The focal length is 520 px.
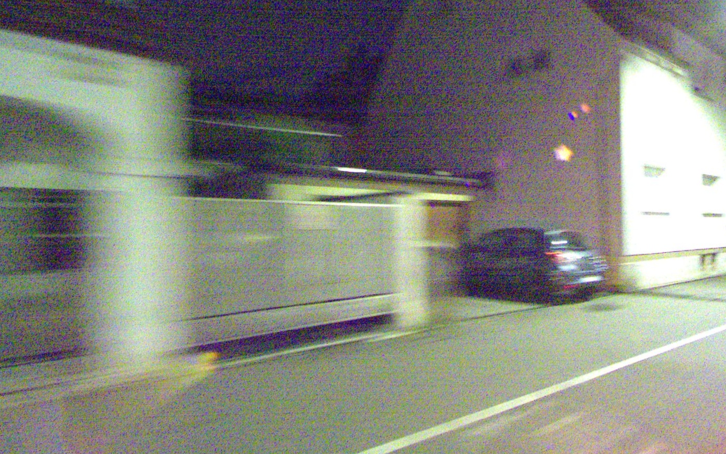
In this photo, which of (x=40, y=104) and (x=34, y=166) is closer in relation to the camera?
(x=40, y=104)

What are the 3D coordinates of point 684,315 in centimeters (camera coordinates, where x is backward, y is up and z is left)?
(-822, -141, -530)

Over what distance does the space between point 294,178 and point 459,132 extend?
638 cm

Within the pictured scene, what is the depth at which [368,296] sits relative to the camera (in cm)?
690

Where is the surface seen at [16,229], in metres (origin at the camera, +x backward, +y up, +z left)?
(-4.56, -0.02, 2.94)

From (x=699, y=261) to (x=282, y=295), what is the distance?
13026mm

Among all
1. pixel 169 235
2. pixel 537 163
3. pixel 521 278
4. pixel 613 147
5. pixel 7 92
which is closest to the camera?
pixel 7 92

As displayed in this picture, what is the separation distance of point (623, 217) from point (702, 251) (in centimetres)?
463

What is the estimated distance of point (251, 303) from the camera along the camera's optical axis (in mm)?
5798

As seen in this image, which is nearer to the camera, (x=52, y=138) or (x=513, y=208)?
(x=52, y=138)

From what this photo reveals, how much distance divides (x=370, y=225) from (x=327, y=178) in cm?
462

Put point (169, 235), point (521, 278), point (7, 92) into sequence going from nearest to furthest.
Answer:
point (7, 92)
point (169, 235)
point (521, 278)

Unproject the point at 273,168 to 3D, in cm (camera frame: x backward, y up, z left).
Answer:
(-1072, 115, 183)

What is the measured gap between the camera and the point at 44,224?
4690 millimetres

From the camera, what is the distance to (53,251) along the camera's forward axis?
15.5 ft

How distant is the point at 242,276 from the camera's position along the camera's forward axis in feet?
18.8

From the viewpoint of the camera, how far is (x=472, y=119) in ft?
48.9

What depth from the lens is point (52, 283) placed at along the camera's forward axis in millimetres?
4750

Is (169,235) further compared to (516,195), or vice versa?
(516,195)

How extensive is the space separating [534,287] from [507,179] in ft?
14.4

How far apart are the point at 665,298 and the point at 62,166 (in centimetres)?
1061

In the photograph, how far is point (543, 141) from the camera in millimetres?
13005

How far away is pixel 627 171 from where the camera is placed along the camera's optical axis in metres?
11.3
